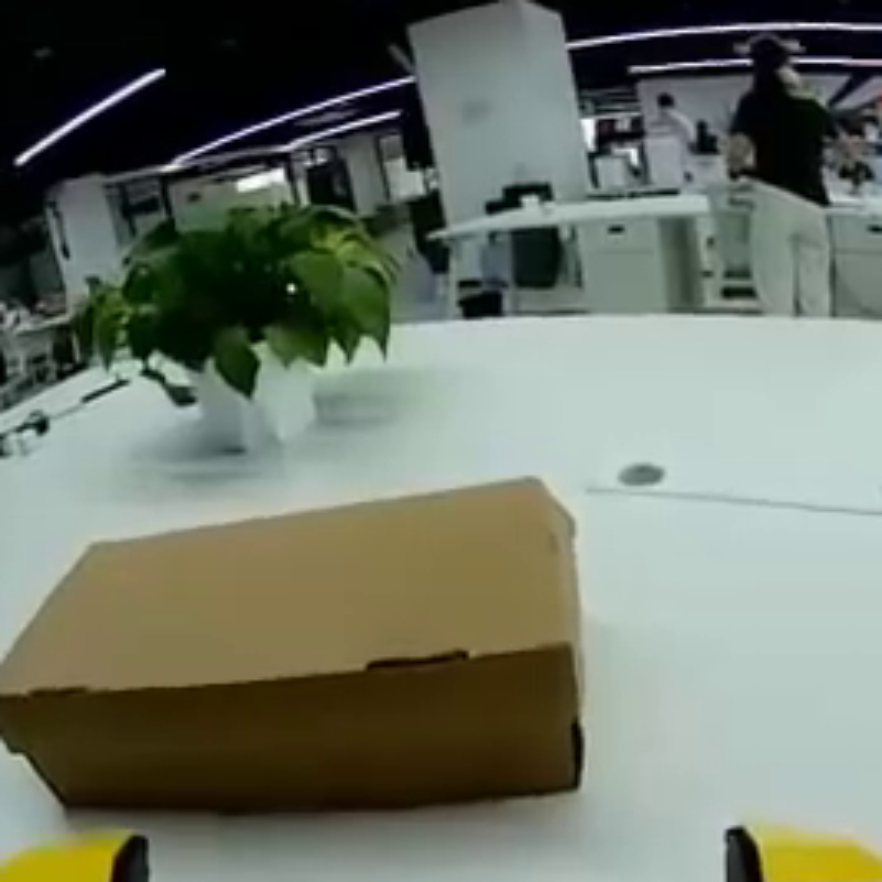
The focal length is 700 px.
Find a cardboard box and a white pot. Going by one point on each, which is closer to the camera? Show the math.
Cardboard box: at (358, 655), depth ≈ 27.7 cm
White pot: at (256, 424), depth ≈ 78.6 cm
Depths: 27.7 < 78.6
Answer: cardboard box
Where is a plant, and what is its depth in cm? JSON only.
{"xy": [292, 282], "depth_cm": 70.0}
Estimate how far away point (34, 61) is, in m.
3.31
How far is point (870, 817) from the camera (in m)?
0.25
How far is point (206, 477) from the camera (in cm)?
76.6
